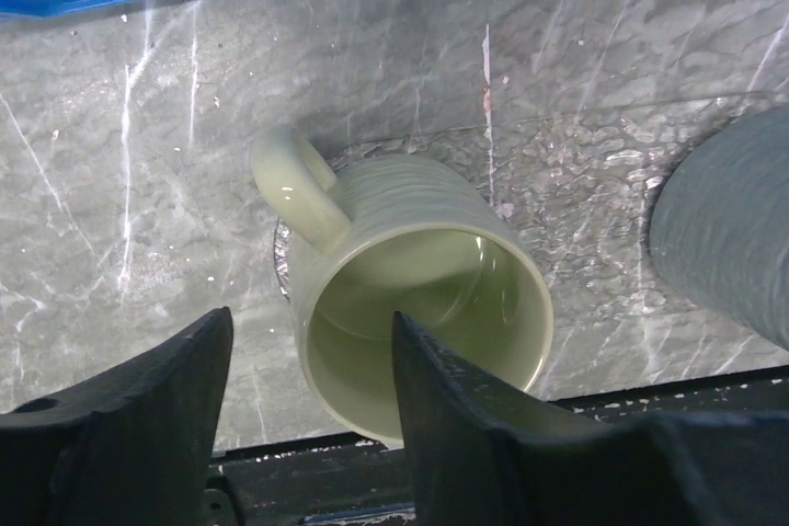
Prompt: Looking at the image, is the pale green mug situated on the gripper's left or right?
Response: From the hand's current position, the pale green mug is to the right.

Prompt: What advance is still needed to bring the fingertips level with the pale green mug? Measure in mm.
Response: Measured along the approach axis, the fingertips are short of the pale green mug by 83 millimetres.

